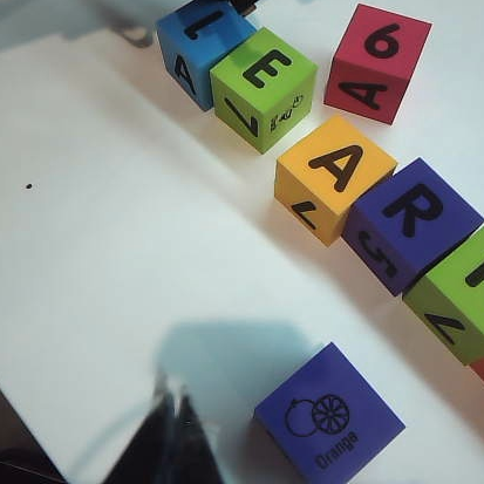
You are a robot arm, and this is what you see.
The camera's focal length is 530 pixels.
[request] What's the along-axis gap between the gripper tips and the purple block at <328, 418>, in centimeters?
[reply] 10.2 centimeters
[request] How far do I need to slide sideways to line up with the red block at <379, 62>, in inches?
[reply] right by 4.0 inches
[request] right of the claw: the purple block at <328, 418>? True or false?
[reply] true
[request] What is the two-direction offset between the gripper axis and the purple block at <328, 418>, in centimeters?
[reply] right by 5.6 centimeters, down by 14.0 centimeters
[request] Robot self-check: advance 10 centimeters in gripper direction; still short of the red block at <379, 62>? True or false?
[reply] true
